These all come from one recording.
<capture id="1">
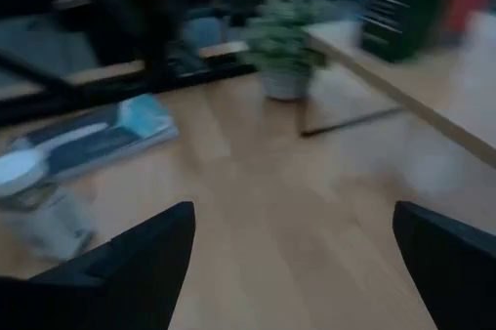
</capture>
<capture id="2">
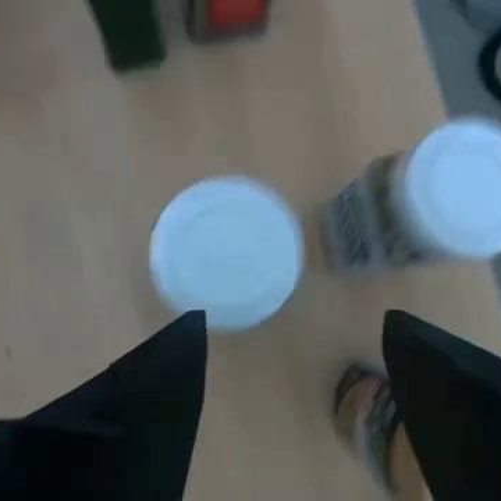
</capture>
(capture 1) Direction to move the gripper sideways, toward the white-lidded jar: left.
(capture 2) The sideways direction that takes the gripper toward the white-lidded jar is right.
